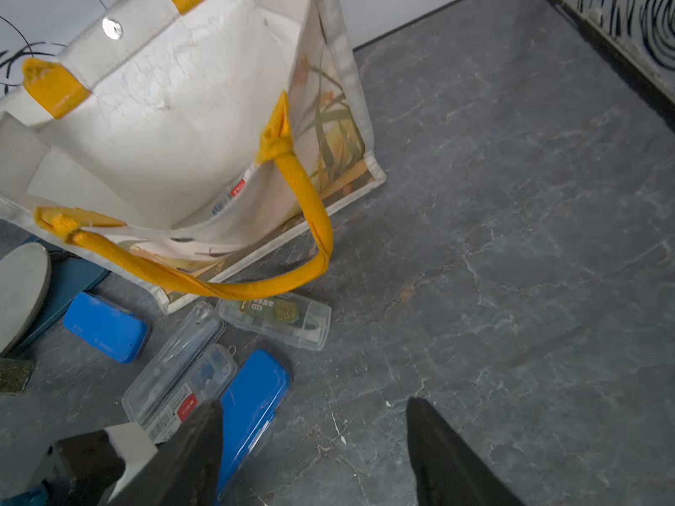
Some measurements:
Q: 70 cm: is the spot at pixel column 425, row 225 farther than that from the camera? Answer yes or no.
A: no
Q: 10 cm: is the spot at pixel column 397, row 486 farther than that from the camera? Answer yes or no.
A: yes
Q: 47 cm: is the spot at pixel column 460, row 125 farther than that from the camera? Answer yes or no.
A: no
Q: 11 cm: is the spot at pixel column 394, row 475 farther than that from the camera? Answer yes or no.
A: yes
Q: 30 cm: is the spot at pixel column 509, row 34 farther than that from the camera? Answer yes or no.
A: yes
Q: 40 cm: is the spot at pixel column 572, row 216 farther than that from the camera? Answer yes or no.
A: no
